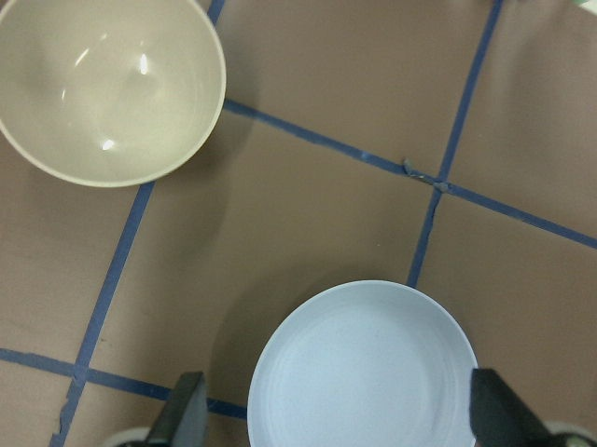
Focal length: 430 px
The point at (110,110) lies at roughly 37.0 centimeters from the camera.
The z-distance from the camera to the point at (54,339) is 34.6 centimeters.
The point at (282,179) lies at roughly 39.8 centimeters from the camera.
